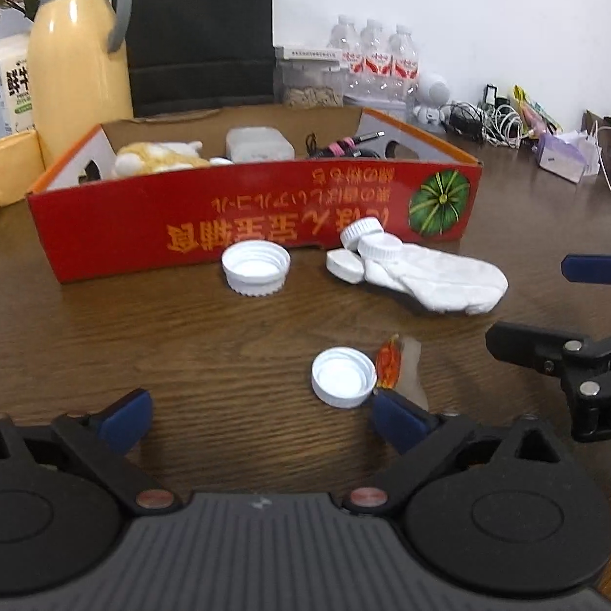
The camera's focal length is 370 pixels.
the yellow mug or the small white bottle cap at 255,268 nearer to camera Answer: small white bottle cap
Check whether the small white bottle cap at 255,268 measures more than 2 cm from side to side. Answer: yes
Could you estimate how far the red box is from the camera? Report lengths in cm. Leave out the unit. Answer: 21.6
